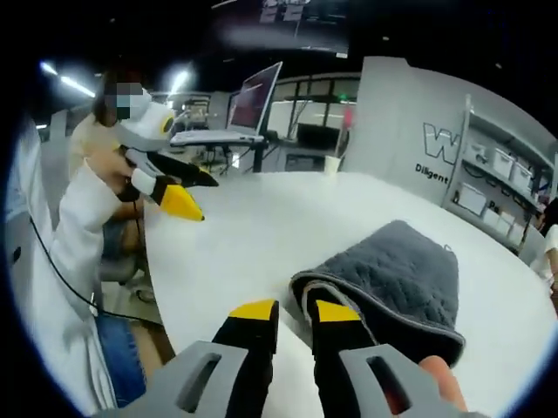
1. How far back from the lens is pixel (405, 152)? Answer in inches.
It's roughly 84.8 inches from the lens.
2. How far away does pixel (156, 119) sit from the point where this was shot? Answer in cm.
Pixel (156, 119) sits about 15.9 centimetres away.
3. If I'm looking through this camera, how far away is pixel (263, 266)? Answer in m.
Roughly 0.225 metres.
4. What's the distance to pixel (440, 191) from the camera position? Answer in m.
Approximately 1.896 metres.
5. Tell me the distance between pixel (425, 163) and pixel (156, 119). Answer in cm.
282.3 centimetres
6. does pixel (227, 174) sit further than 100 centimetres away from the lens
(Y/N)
N
